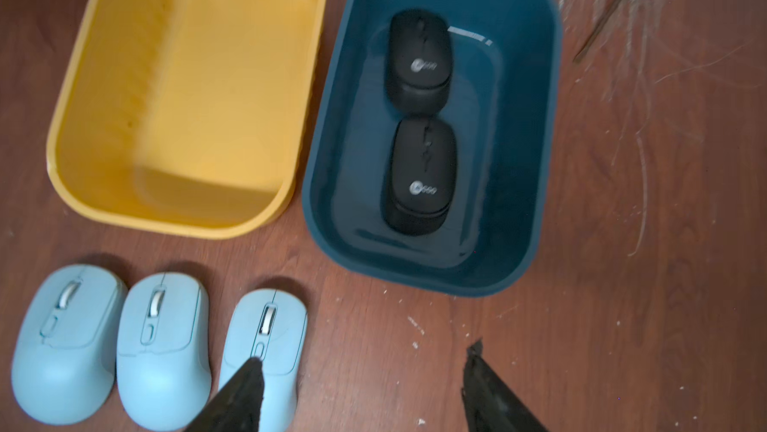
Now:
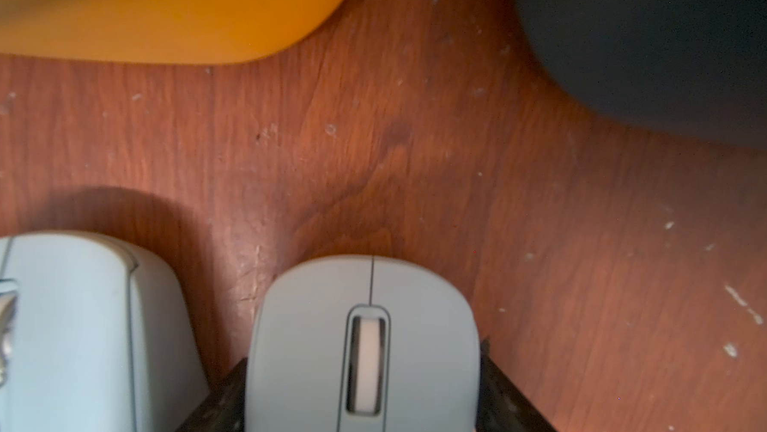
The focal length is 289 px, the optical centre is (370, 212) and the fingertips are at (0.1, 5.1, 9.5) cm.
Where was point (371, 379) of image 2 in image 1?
[267, 324]
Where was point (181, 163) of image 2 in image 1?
[220, 256]
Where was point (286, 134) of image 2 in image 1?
[258, 249]
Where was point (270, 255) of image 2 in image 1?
[244, 289]
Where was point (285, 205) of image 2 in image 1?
[253, 273]
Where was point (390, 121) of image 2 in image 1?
[292, 248]
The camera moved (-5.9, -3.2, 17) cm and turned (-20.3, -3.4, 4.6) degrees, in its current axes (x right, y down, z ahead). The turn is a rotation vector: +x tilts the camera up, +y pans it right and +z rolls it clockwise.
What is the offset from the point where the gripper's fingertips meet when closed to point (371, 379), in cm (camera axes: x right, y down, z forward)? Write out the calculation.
In image 1: (267, 324)
Lens distortion: small, but non-square pixels can throw off triangulation
Depth by eye ≈ 7.0 cm
Right of the camera ≈ 0.0 cm
Down from the camera ≈ 3.8 cm
Offset = (right, down, depth) − fingertips = (0.0, 3.8, 7.0) − (0.1, 5.1, 9.5) = (-0.1, -1.3, -2.5) cm
Between the fingers? no
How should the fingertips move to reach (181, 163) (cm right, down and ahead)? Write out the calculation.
In image 1: (220, 256)
Lens distortion: small
Corrected for the turn = (220, 256) rotated by (20.3, 3.4, -4.6) degrees = (241, 164)
Shift in x = 241 − 181 = 60 px
Pixels from centre = 241 − 370 = -129 px
Depth = (focal length × move right − pixels from centre × move ahead) / shift = (289 × (-5.9) − (-129) × 17) / 60 = (-1705.1 − (-2193)) / 60 = 487.9 / 60 = 8.1 cm
Right of the camera ≈ -5.3 cm
Down from the camera ≈ -1.2 cm
Offset = (right, down, depth) − fingertips = (-5.3, -1.2, 8.1) − (0.1, 5.1, 9.5) = (-5.4, -6.3, -1.4) cm
Between the fingers? no
